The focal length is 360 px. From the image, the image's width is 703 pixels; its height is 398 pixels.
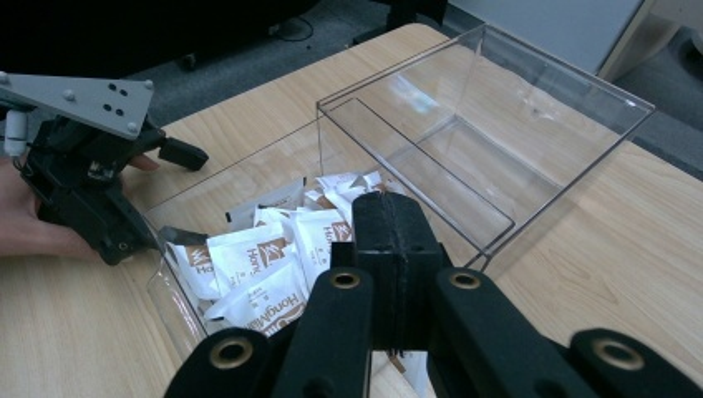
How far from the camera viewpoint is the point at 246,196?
0.876ft

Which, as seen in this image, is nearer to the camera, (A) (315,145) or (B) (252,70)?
(A) (315,145)

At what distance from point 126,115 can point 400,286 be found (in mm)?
228

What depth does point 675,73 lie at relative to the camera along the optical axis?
1.448m

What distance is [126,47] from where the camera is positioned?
44.27 inches

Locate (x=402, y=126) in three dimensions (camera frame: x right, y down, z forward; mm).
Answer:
(50, -70, 353)

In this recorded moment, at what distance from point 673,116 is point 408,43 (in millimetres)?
1354

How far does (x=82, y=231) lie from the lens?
24.3 cm

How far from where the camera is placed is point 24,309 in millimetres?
274

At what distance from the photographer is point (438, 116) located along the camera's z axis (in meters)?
0.392

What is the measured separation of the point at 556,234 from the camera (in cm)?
31.9

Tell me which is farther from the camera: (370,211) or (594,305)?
(594,305)

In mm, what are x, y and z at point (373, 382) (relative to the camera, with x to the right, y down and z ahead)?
(16, 126, 246)

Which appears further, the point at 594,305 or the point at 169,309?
the point at 594,305

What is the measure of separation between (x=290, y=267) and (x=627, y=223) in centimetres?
30.9

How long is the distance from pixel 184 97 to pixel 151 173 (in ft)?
3.456

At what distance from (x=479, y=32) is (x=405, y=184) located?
19.8 cm

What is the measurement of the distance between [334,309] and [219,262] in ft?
0.587

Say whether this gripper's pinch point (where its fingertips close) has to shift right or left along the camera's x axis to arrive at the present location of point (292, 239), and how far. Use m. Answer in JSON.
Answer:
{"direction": "left", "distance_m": 0.048}

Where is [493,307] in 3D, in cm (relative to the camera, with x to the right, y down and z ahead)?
(2.5, 1.9, 6.4)

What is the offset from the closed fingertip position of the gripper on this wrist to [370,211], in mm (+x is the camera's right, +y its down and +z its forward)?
(-3, -3, -5)

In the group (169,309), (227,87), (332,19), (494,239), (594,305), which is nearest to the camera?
(494,239)

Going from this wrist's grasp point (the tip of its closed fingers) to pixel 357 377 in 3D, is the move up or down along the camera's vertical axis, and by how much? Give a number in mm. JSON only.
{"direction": "down", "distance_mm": 18}

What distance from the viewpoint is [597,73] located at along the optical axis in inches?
51.73

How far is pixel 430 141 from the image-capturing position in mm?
385

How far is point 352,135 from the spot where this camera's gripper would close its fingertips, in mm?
129

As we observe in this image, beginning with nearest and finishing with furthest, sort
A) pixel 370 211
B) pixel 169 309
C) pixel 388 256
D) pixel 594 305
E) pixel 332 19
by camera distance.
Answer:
pixel 388 256, pixel 370 211, pixel 169 309, pixel 594 305, pixel 332 19
